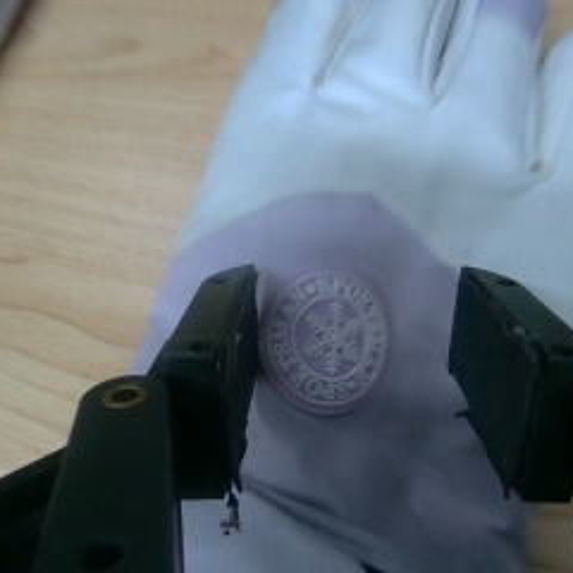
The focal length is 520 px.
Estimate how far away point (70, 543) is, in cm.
4.5
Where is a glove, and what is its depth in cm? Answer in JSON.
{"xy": [419, 158], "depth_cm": 11.3}
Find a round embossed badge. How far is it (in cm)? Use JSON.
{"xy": [325, 328], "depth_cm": 9.8}
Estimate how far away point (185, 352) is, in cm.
6.9
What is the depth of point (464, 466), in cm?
9.2
